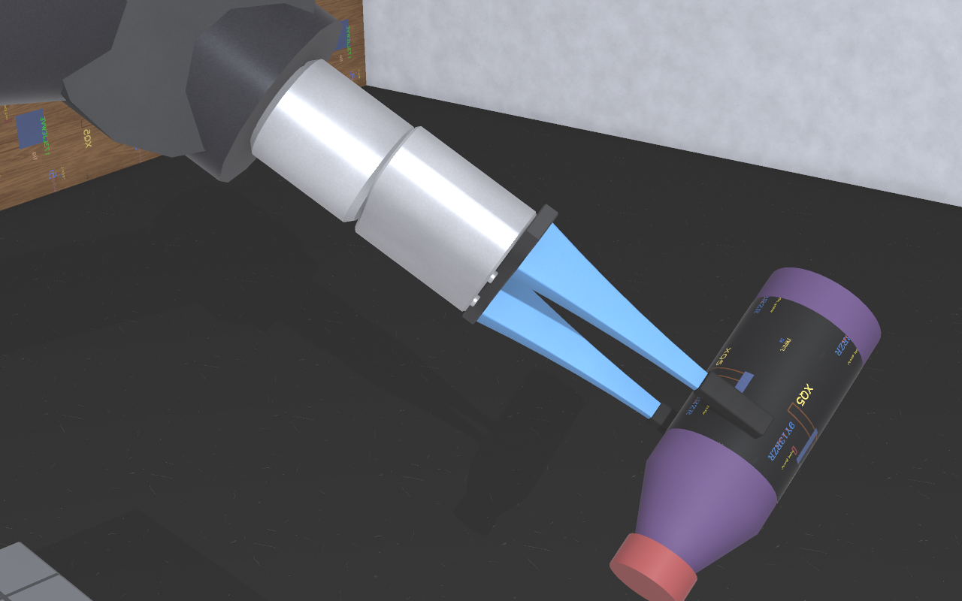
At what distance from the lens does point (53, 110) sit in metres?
3.443

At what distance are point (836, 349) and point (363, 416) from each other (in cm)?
193.4

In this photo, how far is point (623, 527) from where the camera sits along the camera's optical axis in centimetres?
217.3

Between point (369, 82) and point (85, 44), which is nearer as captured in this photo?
point (85, 44)

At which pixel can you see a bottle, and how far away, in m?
(721, 462), 0.567 m

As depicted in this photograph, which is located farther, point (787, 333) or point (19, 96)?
point (787, 333)

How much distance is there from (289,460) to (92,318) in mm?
683

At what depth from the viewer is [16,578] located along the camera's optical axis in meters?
0.716

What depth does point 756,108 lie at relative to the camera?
11.652 feet

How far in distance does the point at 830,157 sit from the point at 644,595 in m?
3.013

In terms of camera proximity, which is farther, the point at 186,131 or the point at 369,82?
the point at 369,82

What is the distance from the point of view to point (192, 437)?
7.978 ft

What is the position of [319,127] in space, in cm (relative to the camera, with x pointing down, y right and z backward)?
(-6.4, -6.0, -57.3)

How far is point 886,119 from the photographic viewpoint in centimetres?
336.6

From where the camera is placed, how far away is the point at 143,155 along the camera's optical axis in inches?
144.94

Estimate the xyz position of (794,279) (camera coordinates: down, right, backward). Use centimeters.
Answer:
(-0.8, 12.1, -60.1)

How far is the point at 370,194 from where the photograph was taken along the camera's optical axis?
57.1 centimetres

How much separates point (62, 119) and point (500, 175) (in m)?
0.987
